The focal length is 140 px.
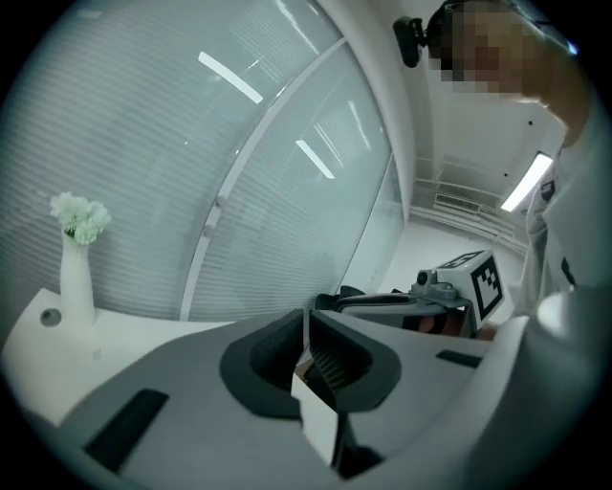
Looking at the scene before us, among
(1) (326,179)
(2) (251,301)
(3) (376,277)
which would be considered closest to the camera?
(2) (251,301)

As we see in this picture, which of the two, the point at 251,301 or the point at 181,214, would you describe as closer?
the point at 181,214

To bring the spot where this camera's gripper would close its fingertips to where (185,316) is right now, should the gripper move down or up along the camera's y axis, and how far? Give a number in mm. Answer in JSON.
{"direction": "down", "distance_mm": 198}

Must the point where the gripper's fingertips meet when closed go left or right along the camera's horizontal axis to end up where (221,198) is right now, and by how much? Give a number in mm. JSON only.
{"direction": "left", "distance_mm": 268}

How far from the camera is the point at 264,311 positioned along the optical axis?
2.178 feet

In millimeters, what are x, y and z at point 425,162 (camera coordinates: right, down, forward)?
(2053, -1420, 1875)

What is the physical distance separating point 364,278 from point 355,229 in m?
0.771

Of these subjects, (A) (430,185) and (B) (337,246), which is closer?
(B) (337,246)

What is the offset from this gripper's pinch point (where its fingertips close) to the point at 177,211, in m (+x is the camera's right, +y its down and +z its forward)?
(-0.365, -0.145, 0.205)

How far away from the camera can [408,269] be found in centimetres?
241.7

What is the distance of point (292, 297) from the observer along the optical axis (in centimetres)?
77.9

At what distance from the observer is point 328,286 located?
1.031 metres

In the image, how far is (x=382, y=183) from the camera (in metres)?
1.164

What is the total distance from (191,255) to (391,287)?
295.6 centimetres

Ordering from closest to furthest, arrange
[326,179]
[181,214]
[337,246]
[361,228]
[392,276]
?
[181,214] < [326,179] < [337,246] < [361,228] < [392,276]

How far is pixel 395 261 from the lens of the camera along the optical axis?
257.4 cm

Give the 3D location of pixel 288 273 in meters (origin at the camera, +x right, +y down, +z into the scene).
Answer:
(-0.090, 0.145, 0.701)

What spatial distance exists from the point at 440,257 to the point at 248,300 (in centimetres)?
330.4

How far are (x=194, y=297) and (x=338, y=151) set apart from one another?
921mm

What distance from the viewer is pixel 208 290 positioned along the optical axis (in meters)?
0.444

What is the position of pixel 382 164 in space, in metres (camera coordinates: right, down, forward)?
(0.674, -0.706, 1.089)

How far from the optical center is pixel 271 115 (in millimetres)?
400

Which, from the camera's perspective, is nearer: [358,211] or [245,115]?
[245,115]

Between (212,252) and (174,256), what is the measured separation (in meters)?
0.120

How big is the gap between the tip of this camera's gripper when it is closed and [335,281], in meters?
1.027

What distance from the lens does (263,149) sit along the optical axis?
1.419ft

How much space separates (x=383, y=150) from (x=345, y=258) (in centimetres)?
100.4
